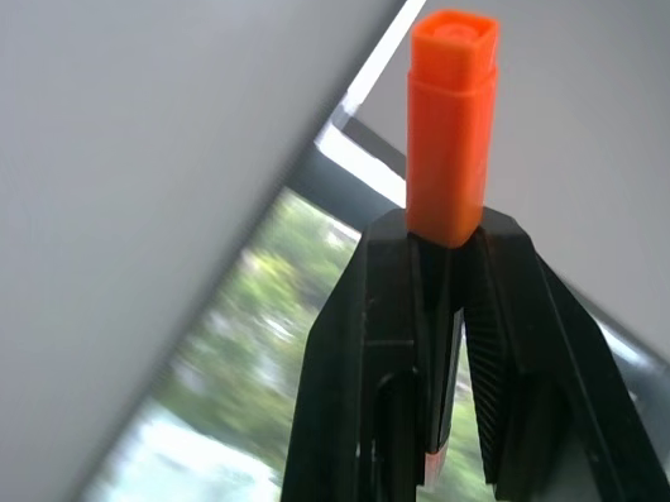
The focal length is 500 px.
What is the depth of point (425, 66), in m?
0.068
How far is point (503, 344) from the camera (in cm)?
6.4
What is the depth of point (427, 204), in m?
0.079
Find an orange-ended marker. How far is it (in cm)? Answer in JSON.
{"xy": [454, 43], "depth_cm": 6.5}
